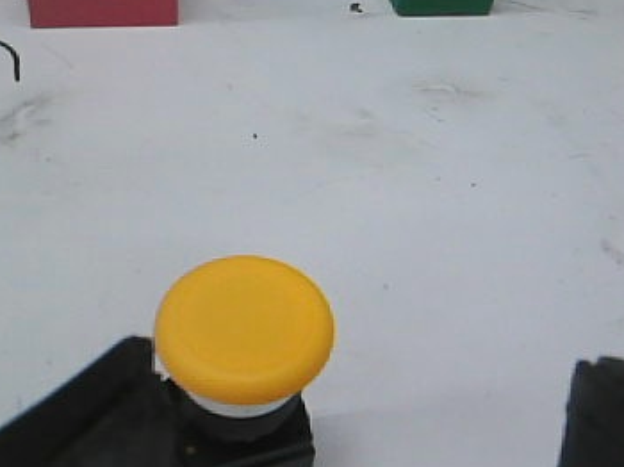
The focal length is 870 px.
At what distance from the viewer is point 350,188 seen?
1.081 feet

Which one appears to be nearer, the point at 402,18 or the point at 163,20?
the point at 163,20

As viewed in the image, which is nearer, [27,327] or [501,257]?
[27,327]

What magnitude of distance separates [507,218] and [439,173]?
3.3 centimetres

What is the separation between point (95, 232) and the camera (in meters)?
0.300

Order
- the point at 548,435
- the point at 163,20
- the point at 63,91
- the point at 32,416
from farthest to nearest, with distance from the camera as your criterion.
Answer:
1. the point at 163,20
2. the point at 63,91
3. the point at 548,435
4. the point at 32,416

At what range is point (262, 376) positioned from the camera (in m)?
0.181

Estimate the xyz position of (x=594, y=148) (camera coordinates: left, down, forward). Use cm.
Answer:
(-12.0, -3.6, 36.3)

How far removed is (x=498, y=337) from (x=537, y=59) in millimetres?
170

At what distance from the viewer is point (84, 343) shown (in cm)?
27.1

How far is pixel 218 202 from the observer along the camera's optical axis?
31.6 centimetres

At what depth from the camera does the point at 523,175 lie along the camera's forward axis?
346 mm

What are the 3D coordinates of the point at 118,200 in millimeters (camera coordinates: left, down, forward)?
(67, -12, 312)

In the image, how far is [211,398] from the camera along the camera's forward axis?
183mm

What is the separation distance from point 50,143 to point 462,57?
0.605ft

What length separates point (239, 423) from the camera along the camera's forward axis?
19.6cm

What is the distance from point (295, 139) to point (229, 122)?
0.089ft

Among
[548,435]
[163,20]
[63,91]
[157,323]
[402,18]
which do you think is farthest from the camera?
[402,18]

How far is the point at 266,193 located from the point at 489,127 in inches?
4.13

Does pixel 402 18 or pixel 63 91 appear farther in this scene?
pixel 402 18

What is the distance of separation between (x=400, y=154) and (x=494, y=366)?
102 millimetres

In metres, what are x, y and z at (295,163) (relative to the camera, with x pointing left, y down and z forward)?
(0.006, -0.027, 0.336)

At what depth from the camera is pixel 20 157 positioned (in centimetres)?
32.0
